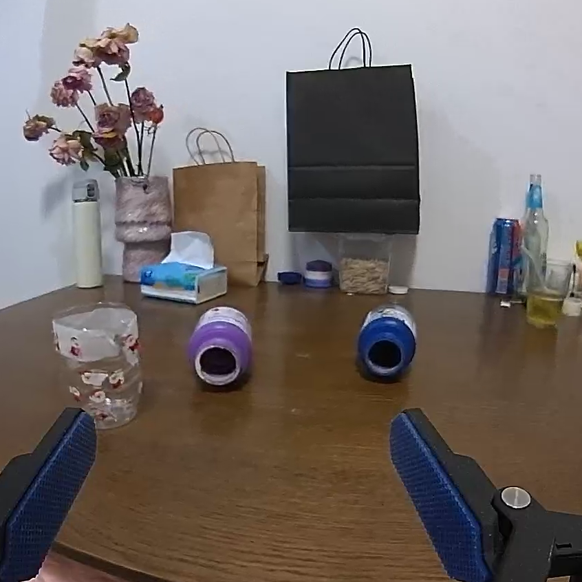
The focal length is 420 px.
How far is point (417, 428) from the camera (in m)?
0.10
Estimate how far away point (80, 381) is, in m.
0.31
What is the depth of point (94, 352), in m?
0.30
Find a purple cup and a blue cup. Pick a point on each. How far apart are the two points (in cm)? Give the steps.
Purple cup: at (219, 344), depth ≈ 38.4 cm
Blue cup: at (385, 344), depth ≈ 40.5 cm
Difference in the image plane ≈ 16.4 cm
Depth difference = 40.5 - 38.4 = 2.1 cm
Distance = sqrt(difference in the image plane^2 + depth difference^2) = sqrt(16.4^2 + 2.1^2) = 16.5 cm
